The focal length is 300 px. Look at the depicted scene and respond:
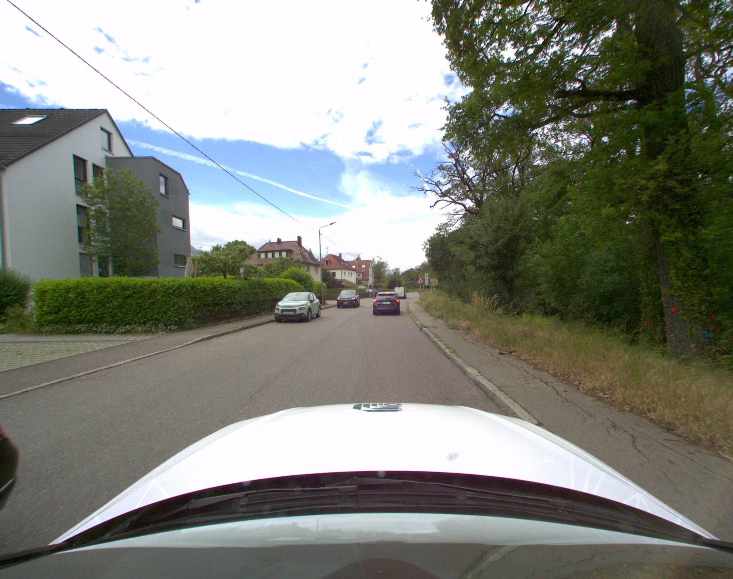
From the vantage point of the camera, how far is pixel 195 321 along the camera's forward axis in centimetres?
1163

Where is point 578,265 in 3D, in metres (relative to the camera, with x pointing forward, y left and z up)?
(16.25, -11.79, 1.31)

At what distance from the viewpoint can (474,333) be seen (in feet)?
29.5

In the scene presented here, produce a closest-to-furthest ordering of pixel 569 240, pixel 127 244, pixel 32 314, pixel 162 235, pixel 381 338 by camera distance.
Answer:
pixel 381 338
pixel 32 314
pixel 569 240
pixel 127 244
pixel 162 235

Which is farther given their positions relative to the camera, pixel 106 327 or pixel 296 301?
pixel 296 301

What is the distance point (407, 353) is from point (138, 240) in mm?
18267

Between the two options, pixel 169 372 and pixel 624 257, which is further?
pixel 624 257

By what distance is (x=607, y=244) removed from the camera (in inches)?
487

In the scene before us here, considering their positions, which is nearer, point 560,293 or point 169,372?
point 169,372

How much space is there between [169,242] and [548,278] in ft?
84.0

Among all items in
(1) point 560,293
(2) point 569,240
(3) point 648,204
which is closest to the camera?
(3) point 648,204

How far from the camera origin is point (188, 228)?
24.4m

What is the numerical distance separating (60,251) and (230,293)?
11466 mm

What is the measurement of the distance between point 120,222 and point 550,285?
1036 inches

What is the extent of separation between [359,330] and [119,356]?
7.22 meters

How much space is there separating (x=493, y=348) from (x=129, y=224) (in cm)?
2386

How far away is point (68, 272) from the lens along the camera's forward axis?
17508 mm

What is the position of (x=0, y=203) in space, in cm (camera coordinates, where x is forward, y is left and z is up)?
(1476, 1758, 407)

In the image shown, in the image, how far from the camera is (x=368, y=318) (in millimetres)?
16528

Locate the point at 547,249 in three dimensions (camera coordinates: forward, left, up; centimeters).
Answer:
(1719, -1068, 233)

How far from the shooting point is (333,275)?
228ft

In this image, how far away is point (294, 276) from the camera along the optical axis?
24816 millimetres

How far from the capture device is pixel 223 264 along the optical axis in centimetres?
1548
